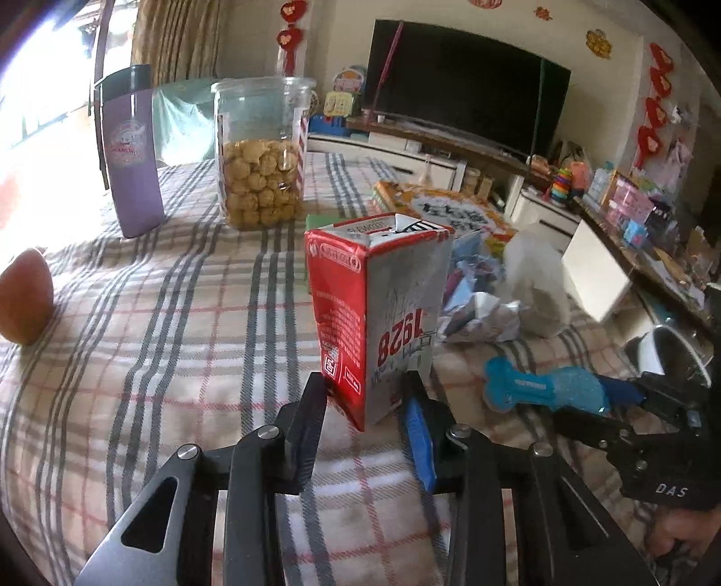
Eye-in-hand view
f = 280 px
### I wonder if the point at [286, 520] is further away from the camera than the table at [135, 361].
no

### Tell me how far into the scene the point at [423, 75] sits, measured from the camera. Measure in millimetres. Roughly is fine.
Measured from the camera, the point at [423, 75] is 1162 mm away.

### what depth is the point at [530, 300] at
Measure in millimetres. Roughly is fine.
The point at [530, 300] is at a depth of 158 mm.

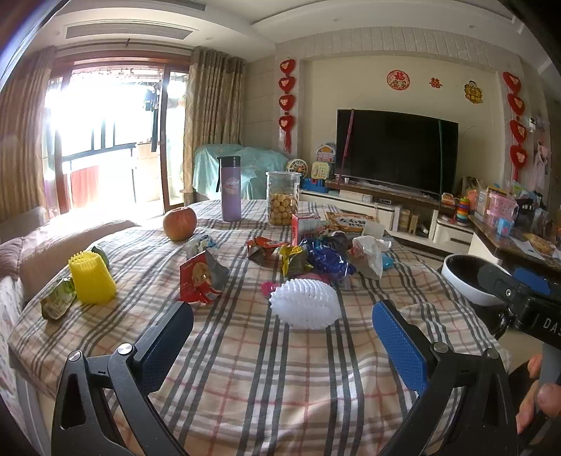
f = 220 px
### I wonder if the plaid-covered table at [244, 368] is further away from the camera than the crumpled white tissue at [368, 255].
no

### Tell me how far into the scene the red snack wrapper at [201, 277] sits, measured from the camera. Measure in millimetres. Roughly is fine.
Measured from the camera, the red snack wrapper at [201, 277] is 288 mm away.

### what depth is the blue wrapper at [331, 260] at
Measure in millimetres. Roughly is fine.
The blue wrapper at [331, 260] is at a depth of 339 mm.

